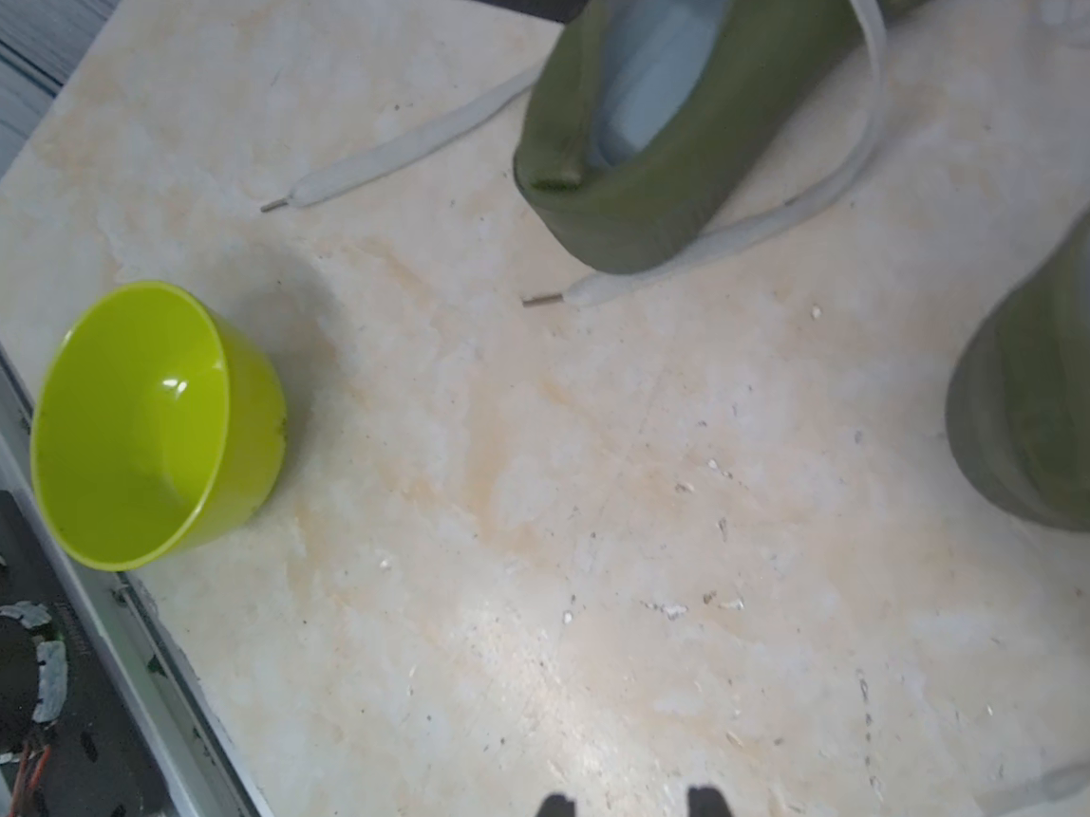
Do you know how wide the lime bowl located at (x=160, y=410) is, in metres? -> 0.111 metres
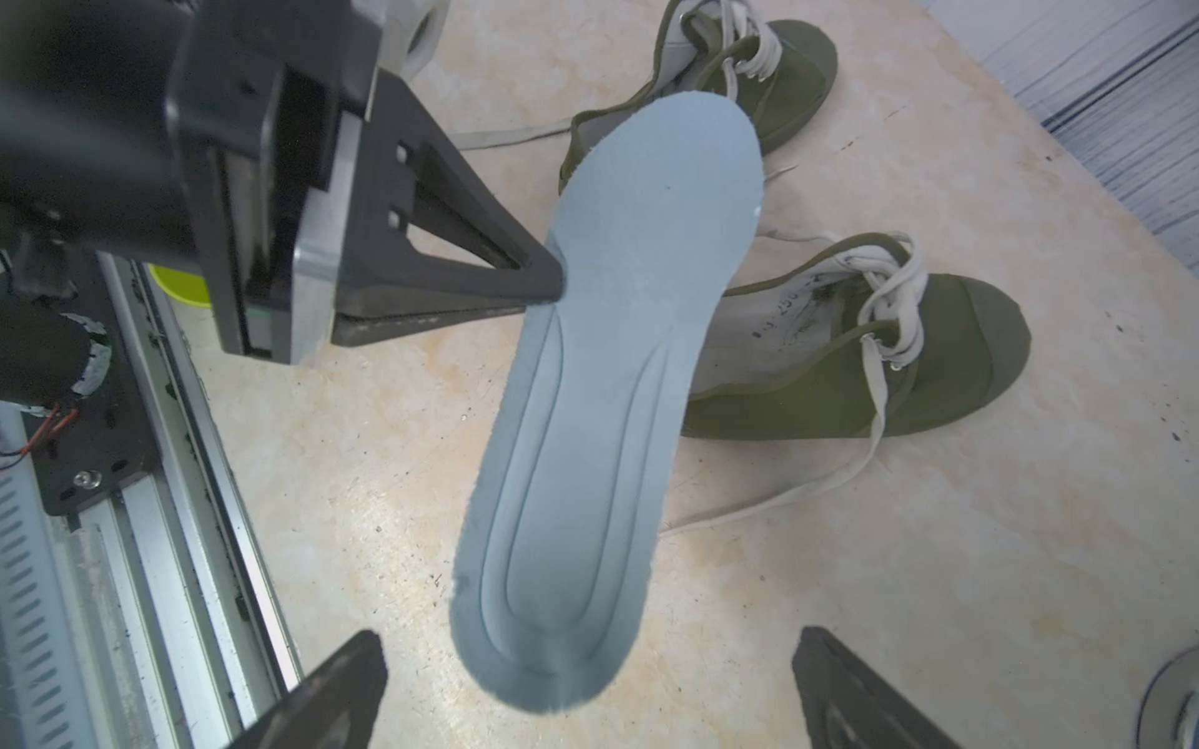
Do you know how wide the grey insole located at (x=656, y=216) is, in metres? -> 0.061 metres
